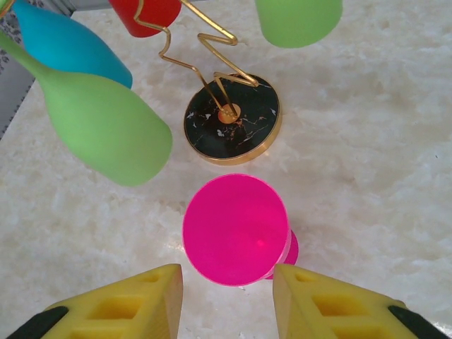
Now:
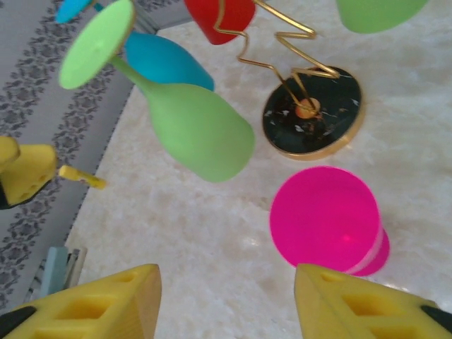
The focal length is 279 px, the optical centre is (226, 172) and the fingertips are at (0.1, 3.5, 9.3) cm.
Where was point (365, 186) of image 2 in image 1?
[277, 196]
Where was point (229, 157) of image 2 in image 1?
[144, 159]
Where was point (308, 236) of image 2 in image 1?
[223, 242]
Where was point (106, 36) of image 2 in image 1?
out of view
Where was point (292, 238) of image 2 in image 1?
[206, 246]
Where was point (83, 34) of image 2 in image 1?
out of view
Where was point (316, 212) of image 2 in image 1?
[232, 219]
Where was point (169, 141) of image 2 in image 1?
[71, 137]
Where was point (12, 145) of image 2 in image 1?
out of view
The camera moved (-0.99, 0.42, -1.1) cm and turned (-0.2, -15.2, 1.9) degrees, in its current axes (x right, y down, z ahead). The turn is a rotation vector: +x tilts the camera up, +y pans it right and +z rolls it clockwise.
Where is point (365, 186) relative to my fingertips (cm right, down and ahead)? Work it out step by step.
In image 1: (277, 196)
Lens distortion: small
Corrected for the turn = (277, 196) rotated by (0.2, 15.2, -1.9) degrees = (360, 194)
Shift in y = 194 - 186 = 8 px, too small to triangulate
Depth by eye: about 20.1 cm
Right of the camera = (x - centre x) * depth / focal length = (365 - 226) * 20.1 / 279 = 10.0 cm
Down from the camera = (y - centre y) * depth / focal length = (186 - 172) * 20.1 / 279 = 1.0 cm
From the fingertips = (right, down, depth) - fingertips = (10.0, 1.0, 20.1) - (0.1, 3.5, 9.3) = (9.9, -2.5, 10.8) cm
Is that point where the fingertips would close? no
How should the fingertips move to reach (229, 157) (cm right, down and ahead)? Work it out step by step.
In image 1: (144, 159)
Lens distortion: small
Corrected for the turn = (144, 159) rotated by (0.2, 15.2, -1.9) degrees = (220, 160)
Shift in x = 220 - 229 = -9 px, too small to triangulate
Depth by eye: about 27.3 cm
Right of the camera = (x - centre x) * depth / focal length = (229 - 226) * 27.3 / 279 = 0.3 cm
Down from the camera = (y - centre y) * depth / focal length = (157 - 172) * 27.3 / 279 = -1.5 cm
From the fingertips = (right, down, depth) - fingertips = (0.3, -1.5, 27.3) - (0.1, 3.5, 9.3) = (0.2, -5.0, 18.0) cm
Is that point where the fingertips would close? no
